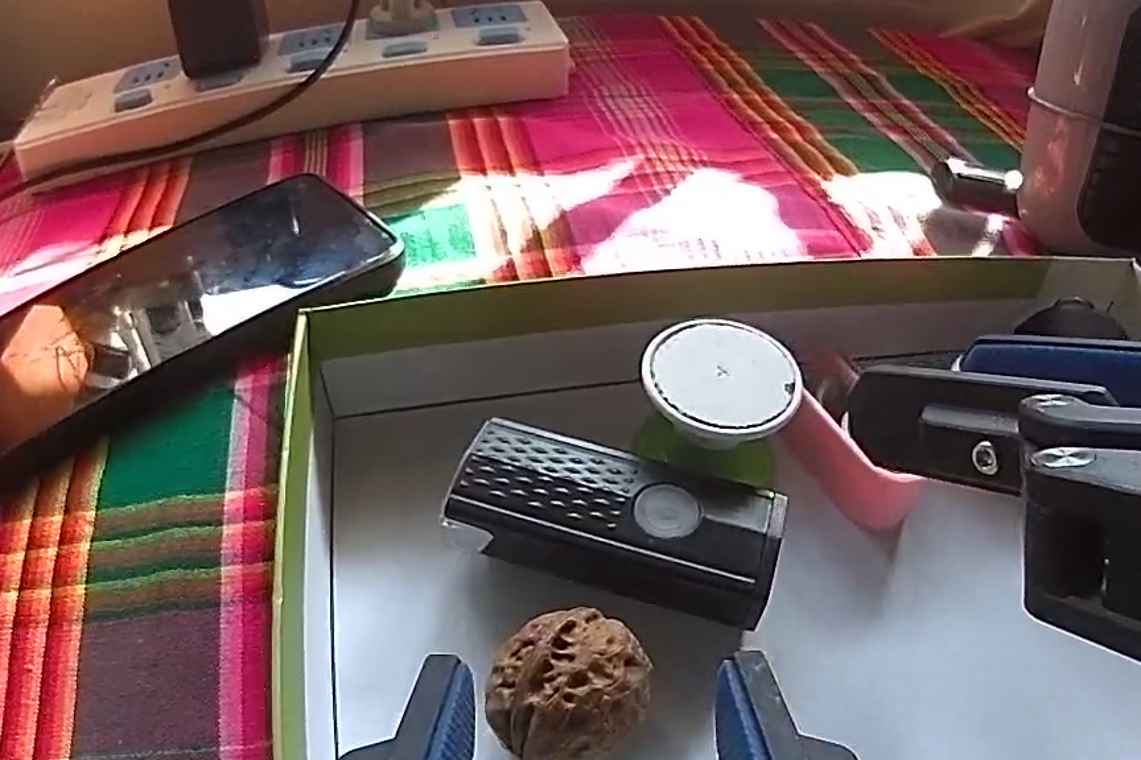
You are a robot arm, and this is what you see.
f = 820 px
If this image loads line by line from the top down, which of the walnut or the black clicker appears on screen first?
Answer: The black clicker.
With the camera held level facing south, which way from centre lies the green-edged box near (292, 498), east or west?
Answer: East.
With pixel rows counted downward from the top edge, which has the larger row number, the walnut or the round white disc?
Answer: The walnut.
Plotting raw top-origin pixel (x, y) centers on a standard y-up chart, which point sits nearer the chart's top, the round white disc or the black clicker?
Answer: The black clicker.
